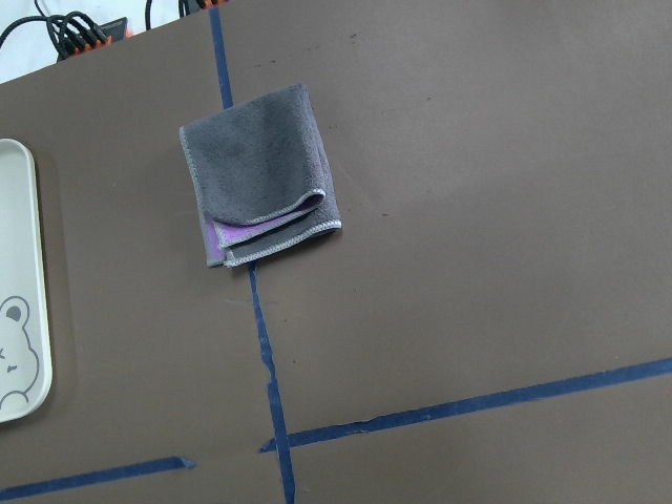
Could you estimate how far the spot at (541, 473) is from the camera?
~33.3 centimetres.
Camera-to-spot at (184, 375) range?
~40.2 centimetres.
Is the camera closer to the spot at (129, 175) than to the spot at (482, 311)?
No.
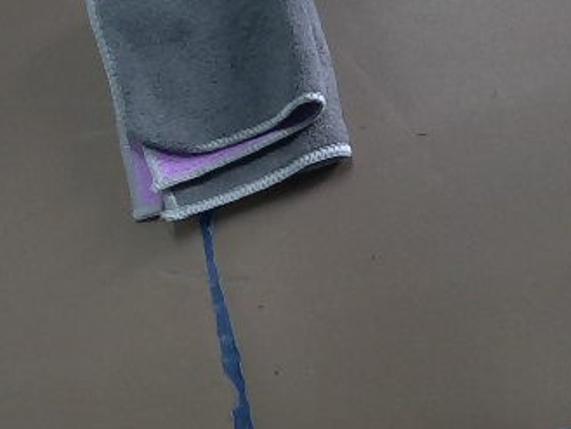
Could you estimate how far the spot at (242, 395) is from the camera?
~39.7 centimetres.
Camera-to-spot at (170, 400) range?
~40.6 centimetres.
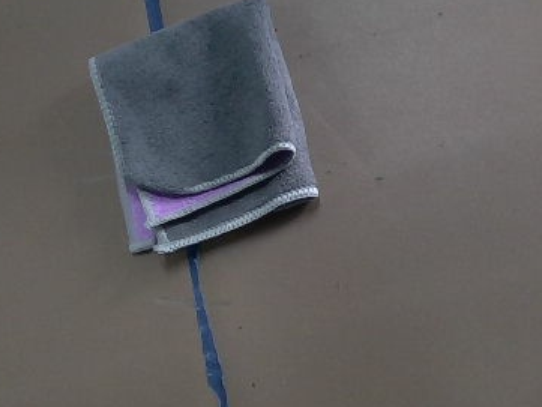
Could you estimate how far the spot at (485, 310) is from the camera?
~36.6 centimetres.
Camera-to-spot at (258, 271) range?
~40.3 centimetres.
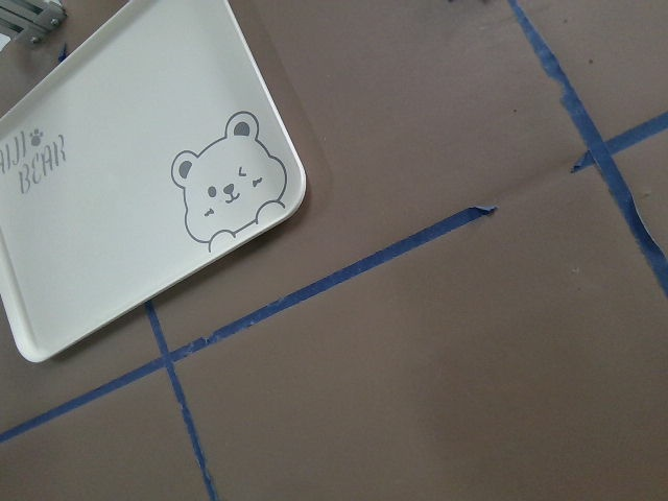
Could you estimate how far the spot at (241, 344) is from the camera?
~42.1 centimetres.
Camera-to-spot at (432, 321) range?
~35.7 centimetres.
